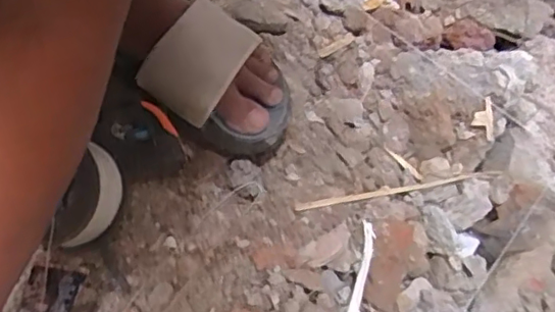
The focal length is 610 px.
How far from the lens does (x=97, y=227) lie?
0.456 meters

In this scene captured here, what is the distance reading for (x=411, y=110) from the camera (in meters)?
0.626

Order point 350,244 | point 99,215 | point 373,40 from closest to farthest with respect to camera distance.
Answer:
point 99,215, point 350,244, point 373,40

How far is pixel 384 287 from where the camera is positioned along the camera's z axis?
524 millimetres

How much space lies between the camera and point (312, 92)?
24.80 inches

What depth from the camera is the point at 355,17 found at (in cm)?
68.7

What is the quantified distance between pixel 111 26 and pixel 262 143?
0.847 ft

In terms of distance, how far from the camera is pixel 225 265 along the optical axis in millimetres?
499

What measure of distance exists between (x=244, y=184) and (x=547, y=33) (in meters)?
0.428

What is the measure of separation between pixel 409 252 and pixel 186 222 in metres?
0.199

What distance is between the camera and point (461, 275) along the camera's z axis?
1.958ft

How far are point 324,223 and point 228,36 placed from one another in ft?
0.629

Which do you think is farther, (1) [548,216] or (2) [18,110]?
(1) [548,216]

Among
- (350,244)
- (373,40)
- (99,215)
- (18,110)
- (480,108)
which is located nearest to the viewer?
(18,110)

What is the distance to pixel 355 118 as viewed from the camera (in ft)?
2.038

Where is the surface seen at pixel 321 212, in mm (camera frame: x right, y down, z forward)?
(38, 50, 553)

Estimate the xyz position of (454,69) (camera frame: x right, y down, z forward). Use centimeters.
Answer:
(17.7, -8.7, 64.6)

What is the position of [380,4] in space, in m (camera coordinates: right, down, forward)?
(0.115, -0.174, 0.721)

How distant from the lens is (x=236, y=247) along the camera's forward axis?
20.18 inches

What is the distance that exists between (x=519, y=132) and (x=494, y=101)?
53 millimetres

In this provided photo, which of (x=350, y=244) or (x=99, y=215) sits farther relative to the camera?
(x=350, y=244)

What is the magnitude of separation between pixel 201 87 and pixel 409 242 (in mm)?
231

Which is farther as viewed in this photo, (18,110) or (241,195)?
(241,195)
